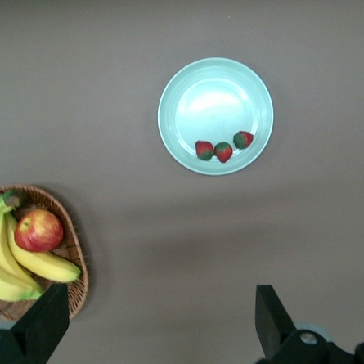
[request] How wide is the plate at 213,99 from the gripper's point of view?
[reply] Probably around 19.9 centimetres.
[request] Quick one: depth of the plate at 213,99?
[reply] I'd estimate 55.7 centimetres.
